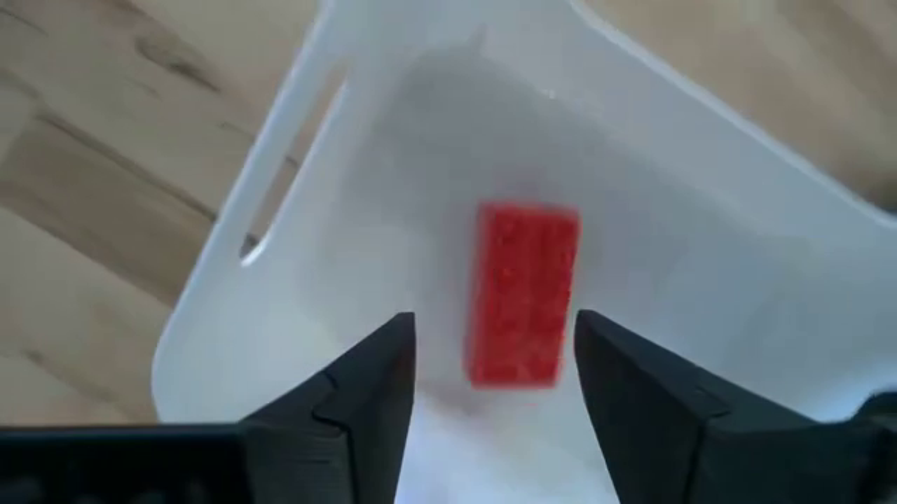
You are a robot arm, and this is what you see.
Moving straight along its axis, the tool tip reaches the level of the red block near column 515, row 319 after 40 millimeters.
